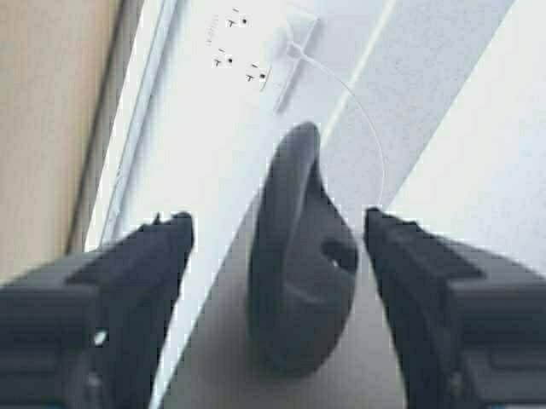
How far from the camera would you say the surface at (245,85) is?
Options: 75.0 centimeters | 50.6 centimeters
50.6 centimeters
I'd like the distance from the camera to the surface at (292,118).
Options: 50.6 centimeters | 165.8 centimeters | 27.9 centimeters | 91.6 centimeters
50.6 centimeters
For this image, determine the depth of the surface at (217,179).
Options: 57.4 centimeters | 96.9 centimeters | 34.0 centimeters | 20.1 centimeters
57.4 centimeters
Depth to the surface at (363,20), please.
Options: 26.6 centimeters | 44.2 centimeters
44.2 centimeters
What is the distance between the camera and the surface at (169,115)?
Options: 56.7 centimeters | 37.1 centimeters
56.7 centimeters
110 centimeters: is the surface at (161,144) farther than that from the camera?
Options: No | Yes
No
